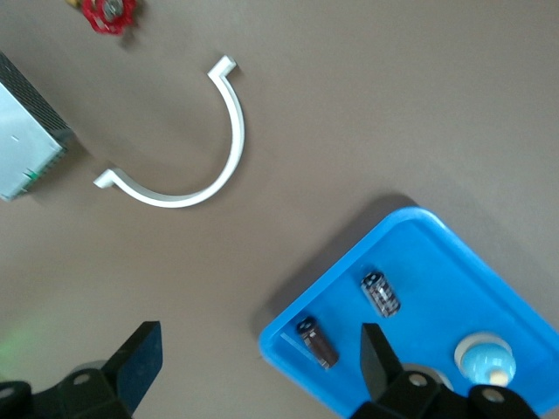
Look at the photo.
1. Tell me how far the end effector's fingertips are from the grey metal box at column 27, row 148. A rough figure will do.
33 cm
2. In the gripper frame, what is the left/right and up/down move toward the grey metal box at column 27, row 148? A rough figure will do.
left by 25 cm and up by 11 cm
